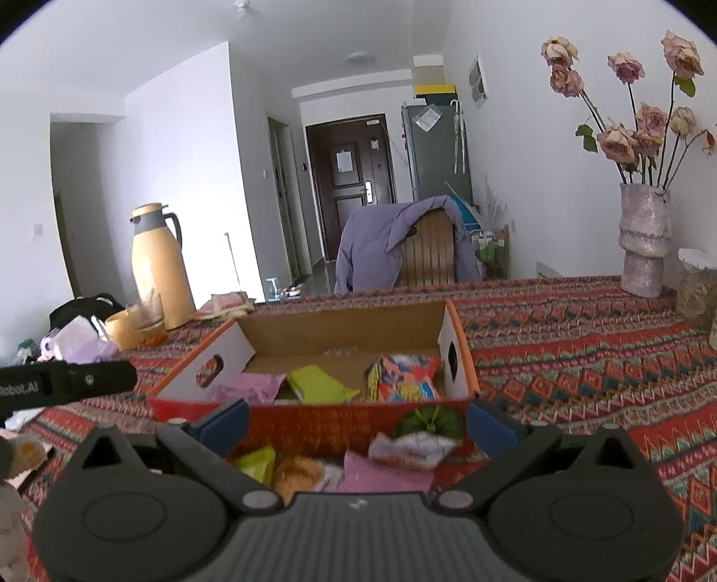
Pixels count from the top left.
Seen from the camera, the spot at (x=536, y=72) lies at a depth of 946 mm.
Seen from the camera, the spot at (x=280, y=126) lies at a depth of 3495 mm.
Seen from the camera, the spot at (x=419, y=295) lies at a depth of 697 mm.
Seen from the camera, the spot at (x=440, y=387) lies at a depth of 374 mm.
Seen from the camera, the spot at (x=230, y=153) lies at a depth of 2472 mm.
